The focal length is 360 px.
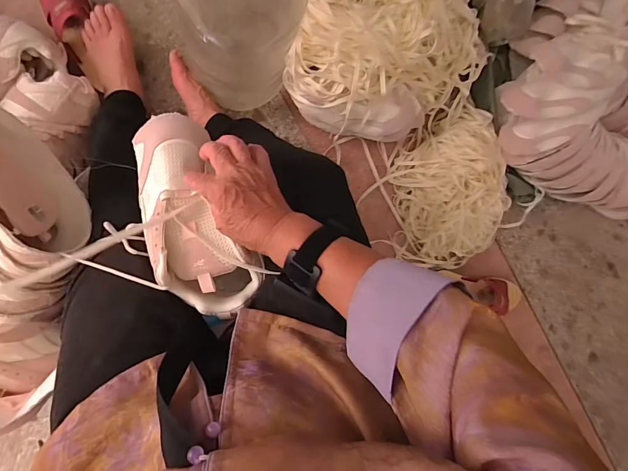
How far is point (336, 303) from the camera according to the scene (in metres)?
0.32

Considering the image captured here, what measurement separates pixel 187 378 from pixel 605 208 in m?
1.04

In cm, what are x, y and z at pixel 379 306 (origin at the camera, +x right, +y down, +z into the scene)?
(4.9, 5.4, 27.9)

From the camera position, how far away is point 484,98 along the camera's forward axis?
2.793ft

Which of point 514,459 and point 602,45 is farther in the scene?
point 602,45

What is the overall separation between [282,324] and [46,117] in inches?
20.81

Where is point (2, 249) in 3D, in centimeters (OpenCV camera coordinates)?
(-34.8, 1.6, 38.8)

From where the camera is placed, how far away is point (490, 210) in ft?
2.63

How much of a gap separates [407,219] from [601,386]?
2.251 ft

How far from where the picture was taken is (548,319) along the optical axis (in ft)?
3.12

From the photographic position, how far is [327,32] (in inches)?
22.90

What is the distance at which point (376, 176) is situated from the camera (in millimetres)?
836

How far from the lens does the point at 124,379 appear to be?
0.34 meters

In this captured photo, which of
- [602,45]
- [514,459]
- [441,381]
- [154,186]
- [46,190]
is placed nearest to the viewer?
[514,459]

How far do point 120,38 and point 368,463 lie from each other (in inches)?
29.49

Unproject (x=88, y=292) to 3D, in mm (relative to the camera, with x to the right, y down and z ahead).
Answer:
(-250, 64, 390)

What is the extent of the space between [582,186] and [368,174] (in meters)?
0.47

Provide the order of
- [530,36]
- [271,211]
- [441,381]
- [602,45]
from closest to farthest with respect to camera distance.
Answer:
[441,381] → [271,211] → [602,45] → [530,36]

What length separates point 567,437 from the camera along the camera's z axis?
21.4 cm

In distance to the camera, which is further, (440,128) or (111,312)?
(440,128)

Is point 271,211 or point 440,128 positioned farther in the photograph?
point 440,128

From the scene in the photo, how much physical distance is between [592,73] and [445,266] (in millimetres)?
450

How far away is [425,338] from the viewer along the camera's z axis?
0.852 ft
